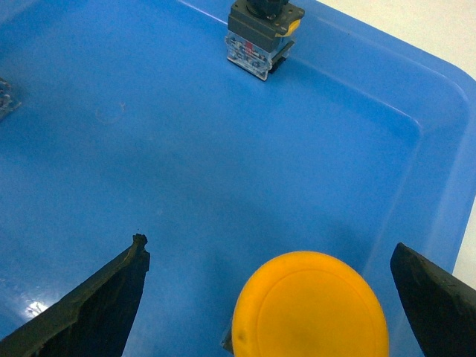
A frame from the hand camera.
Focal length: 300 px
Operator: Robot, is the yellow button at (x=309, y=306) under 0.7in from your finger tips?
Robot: no
